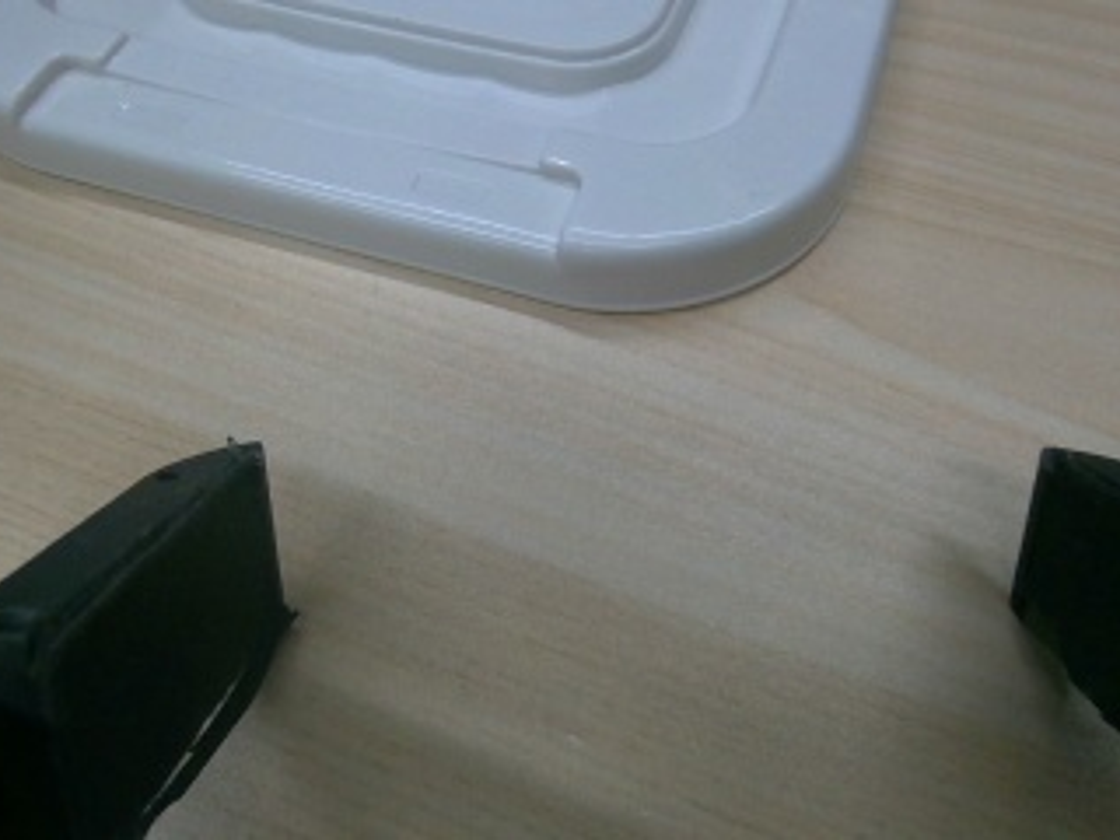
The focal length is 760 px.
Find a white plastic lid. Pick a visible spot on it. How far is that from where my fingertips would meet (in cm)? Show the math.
Where the fingertips would meet: at (636, 463), depth ≈ 11.2 cm
White plastic lid: at (586, 152), depth ≈ 11.6 cm
Forward = object depth − fingertip depth = 11.6 − 11.2 = 0.4 cm
Right of the fingertips ≈ -0.7 cm
Down from the fingertips ≈ -4.7 cm
Distance = √(forward² + right² + down²) = √(0.4² + (-0.7)² + (-4.7)²) = 4.8 cm
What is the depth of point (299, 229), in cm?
12.1
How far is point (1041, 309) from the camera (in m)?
0.12
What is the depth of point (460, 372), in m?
0.11
